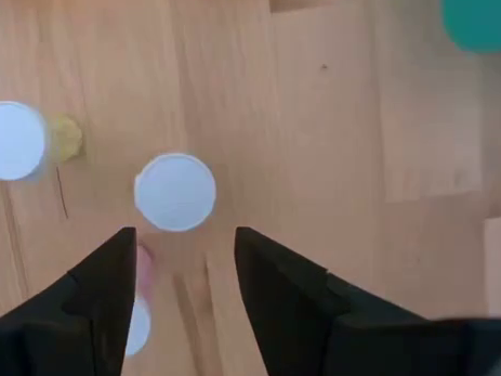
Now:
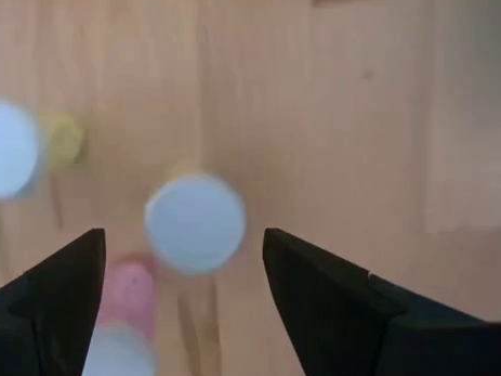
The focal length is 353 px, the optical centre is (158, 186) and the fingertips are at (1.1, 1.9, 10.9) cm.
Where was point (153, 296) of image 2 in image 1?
[152, 276]
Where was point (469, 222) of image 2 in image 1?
[424, 192]
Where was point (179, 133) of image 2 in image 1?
[164, 129]
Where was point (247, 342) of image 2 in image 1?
[239, 317]
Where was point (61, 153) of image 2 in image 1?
[63, 148]
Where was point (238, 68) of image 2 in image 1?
[213, 70]
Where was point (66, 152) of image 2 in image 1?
[68, 148]
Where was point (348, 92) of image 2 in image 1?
[310, 85]
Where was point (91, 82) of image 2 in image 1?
[86, 89]
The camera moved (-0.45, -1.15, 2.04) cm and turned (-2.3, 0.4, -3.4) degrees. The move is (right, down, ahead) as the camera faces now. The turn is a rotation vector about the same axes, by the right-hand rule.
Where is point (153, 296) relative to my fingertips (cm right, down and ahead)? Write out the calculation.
Same point in image 1: (152, 276)
Lens distortion: small
With the camera's turn undone = (152, 276) rotated by (2.3, -0.4, 3.4) degrees = (145, 260)
Disparity in y = 260 − 296 = -36 px
Pixels from centre = 260 − 186 = 74 px
Depth = (focal length × move down − pixels from centre × move ahead) ÷ disparity = (353 × (-1.15) − 74 × 2.04) ÷ (-36) = (-405.95 − 150.96) ÷ (-36) = -556.91 ÷ (-36) = 15.5 cm
Right of the camera = (x − centre x) × depth ÷ focal length = (153 − 158) × 15.5 ÷ 353 = -0.2 cm
Down from the camera = (y − centre y) × depth ÷ focal length = (296 − 186) × 15.5 ÷ 353 = 4.8 cm
Offset = (right, down, depth) − fingertips = (-0.2, 4.8, 15.5) − (1.1, 1.9, 10.9) = (-1.3, 2.9, 4.6) cm
Would the fingertips close on that exact spot? no
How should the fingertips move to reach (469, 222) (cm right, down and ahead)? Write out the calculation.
Same point in image 1: (424, 192)
Lens distortion: small
With the camera's turn undone = (424, 192) rotated by (2.3, -0.4, 3.4) degrees = (420, 193)
Disparity in x = 420 − 469 = -49 px
Pixels from centre = 420 − 158 = 262 px
Depth = (focal length × move right − pixels from centre × move ahead) ÷ disparity = (353 × (-0.45) − 262 × 2.04) ÷ (-49) = (-158.85 − 534.48) ÷ (-49) = -693.33 ÷ (-49) = 14.1 cm
Right of the camera ≈ 12.6 cm
Down from the camera ≈ 1.5 cm
Offset = (right, down, depth) − fingertips = (12.6, 1.5, 14.1) − (1.1, 1.9, 10.9) = (11.5, -0.4, 3.2) cm
Would the fingertips close on that exact spot? no
